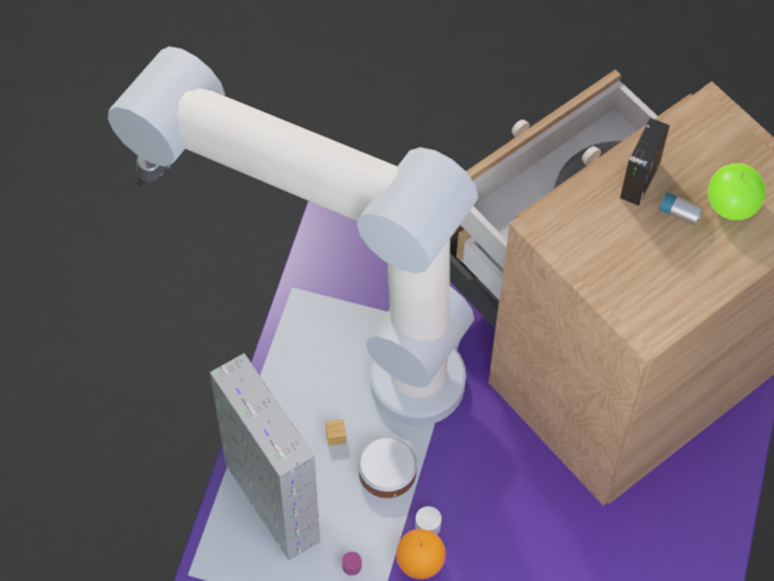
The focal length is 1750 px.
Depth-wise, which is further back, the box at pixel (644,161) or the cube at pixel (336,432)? cube
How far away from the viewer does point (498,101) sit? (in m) 3.72
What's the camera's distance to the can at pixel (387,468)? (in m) 2.52
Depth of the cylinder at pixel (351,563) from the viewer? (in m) 2.46
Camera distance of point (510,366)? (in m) 2.52
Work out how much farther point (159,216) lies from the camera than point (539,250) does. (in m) 1.34
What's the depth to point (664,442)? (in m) 2.49
